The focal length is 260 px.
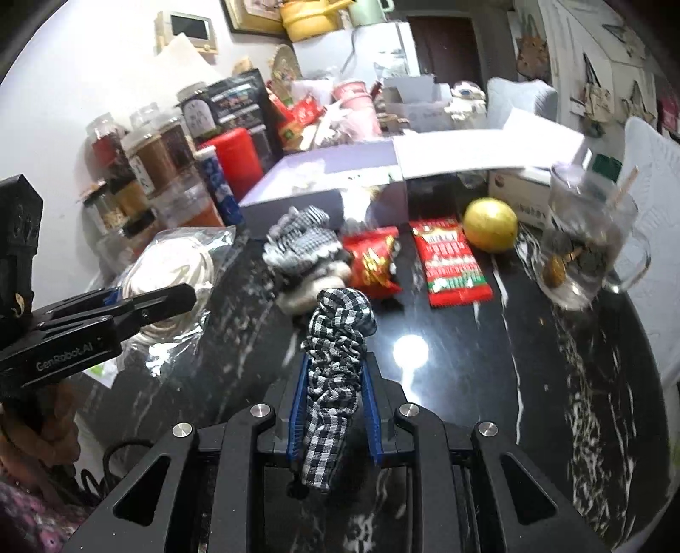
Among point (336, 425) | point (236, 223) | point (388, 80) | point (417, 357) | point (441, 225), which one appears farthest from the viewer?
point (388, 80)

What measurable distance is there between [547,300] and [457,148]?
0.809 ft

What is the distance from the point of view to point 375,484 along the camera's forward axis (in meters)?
0.126

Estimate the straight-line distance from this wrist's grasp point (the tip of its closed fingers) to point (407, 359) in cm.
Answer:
7.8

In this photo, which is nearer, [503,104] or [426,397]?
[426,397]

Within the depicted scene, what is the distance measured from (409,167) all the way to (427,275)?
0.153 meters

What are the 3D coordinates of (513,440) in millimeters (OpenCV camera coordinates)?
(115, 96, 119)

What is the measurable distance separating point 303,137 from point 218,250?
45.6 cm

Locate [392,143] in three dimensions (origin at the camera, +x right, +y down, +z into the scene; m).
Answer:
(0.109, -0.276, 0.430)

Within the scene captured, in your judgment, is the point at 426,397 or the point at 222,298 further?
the point at 222,298

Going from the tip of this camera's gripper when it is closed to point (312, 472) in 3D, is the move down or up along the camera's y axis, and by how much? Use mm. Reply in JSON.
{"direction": "down", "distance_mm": 39}

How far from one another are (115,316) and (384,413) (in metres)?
0.134

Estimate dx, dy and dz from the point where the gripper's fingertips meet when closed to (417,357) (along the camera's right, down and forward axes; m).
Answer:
(0.060, 0.014, 0.054)

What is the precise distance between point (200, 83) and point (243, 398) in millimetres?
479

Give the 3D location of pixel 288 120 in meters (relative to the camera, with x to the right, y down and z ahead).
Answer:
(-0.095, -0.350, 0.453)

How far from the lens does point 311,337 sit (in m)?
0.118

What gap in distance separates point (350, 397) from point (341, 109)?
1.890 feet

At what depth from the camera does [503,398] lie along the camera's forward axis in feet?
0.463

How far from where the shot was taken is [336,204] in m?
0.311

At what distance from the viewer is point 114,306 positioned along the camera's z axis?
0.101 m

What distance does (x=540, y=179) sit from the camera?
0.213 m

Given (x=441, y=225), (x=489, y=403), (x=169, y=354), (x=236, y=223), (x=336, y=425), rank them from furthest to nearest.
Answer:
(x=236, y=223) → (x=441, y=225) → (x=169, y=354) → (x=489, y=403) → (x=336, y=425)

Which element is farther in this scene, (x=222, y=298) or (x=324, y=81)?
(x=324, y=81)

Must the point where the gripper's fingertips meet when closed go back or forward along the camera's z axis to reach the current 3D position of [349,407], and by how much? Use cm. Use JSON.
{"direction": "back", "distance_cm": 2.4}

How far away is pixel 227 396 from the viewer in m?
0.193

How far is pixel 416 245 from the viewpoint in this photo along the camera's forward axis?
27.6 cm

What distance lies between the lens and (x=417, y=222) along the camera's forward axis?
299 millimetres
